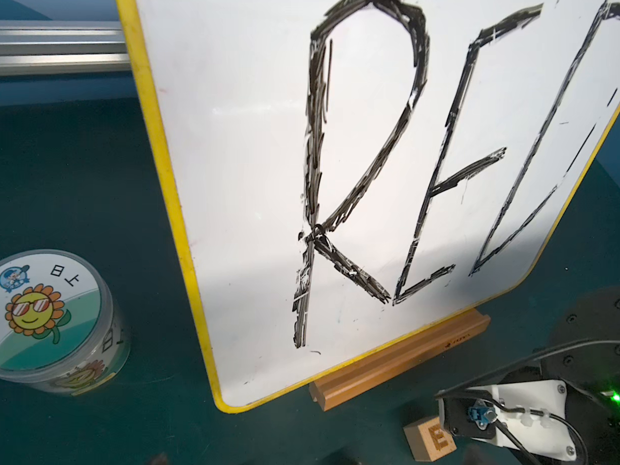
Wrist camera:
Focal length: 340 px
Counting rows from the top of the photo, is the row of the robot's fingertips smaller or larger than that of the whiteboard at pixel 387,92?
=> The row number is larger for the robot's fingertips.
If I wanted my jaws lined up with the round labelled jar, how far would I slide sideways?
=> Estimate: 7 inches left.
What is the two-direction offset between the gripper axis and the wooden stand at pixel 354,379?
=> Move the gripper 1 inch right and 5 inches down.
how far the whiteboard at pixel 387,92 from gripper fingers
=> 6 inches in a straight line.
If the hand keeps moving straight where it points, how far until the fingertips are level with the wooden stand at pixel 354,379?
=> 6 inches or so.
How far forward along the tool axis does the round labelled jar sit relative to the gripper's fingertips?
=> It's 5 inches.
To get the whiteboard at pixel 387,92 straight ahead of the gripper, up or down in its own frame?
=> In the gripper frame, the vertical direction toward the whiteboard at pixel 387,92 is up.
